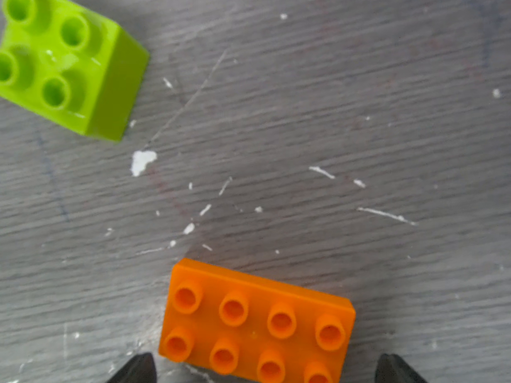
Left or right: which way does the orange oblong base brick at [267, 332] travel to reach the lime green square brick at [68, 65] in this shot? Return JSON.
Answer: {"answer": "left"}
Considering only the vertical axis of the image, is the lime green square brick at [68, 65] down or up from the orange oblong base brick at [267, 332]? Return JSON.
Answer: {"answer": "up"}
